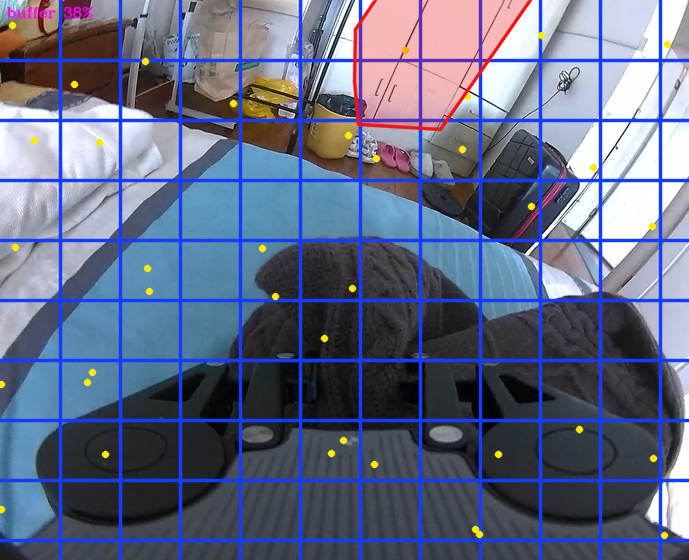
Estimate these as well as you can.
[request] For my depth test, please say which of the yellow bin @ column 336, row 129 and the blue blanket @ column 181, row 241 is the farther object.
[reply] the yellow bin
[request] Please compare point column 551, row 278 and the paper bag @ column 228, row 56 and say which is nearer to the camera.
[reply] point column 551, row 278
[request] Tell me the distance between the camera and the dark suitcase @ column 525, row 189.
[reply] 102.3 cm
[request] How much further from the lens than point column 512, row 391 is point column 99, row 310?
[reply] 11.5 cm
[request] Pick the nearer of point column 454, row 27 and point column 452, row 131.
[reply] point column 454, row 27
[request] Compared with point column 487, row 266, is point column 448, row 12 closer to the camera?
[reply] no
